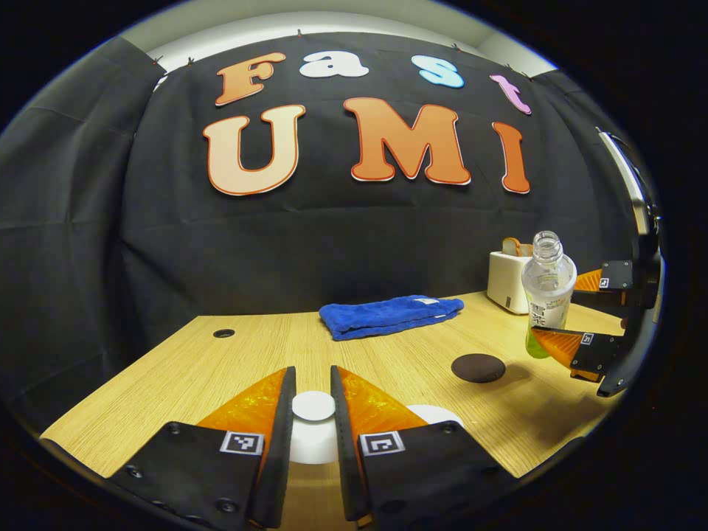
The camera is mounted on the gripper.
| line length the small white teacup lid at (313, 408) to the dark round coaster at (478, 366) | 0.321 meters |
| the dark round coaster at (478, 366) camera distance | 0.307 meters |
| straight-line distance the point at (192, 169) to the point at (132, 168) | 0.229 meters |
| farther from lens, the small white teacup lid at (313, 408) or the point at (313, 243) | The point at (313, 243) |
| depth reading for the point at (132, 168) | 0.423 meters |
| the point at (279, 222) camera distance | 0.554 meters |
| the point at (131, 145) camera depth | 0.401 meters |
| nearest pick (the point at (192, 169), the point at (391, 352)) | The point at (391, 352) |
